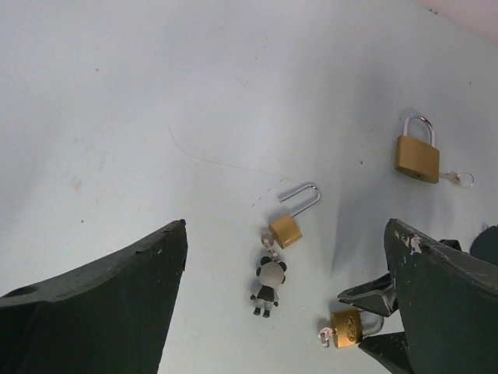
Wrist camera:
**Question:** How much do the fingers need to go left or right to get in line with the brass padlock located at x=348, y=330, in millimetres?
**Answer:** 66 millimetres right

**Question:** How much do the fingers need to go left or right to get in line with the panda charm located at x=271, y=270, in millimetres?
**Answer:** 16 millimetres left

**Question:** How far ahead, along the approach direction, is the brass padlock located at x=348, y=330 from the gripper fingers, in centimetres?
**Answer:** 3.1 centimetres

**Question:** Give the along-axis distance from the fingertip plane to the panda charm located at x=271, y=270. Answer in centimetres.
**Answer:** 7.3 centimetres

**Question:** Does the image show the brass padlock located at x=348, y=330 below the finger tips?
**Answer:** yes

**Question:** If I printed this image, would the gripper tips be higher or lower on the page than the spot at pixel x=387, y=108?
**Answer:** lower

